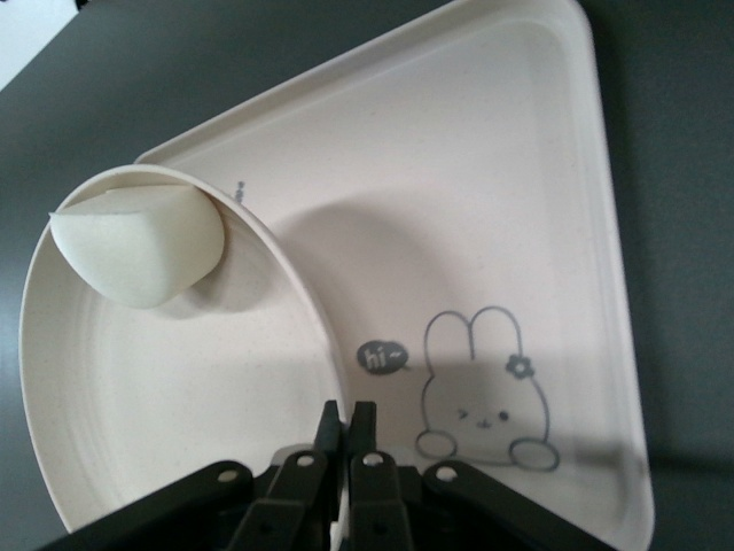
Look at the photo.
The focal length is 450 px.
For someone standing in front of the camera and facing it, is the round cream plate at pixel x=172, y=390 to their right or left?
right
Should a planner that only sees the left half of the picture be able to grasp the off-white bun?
yes
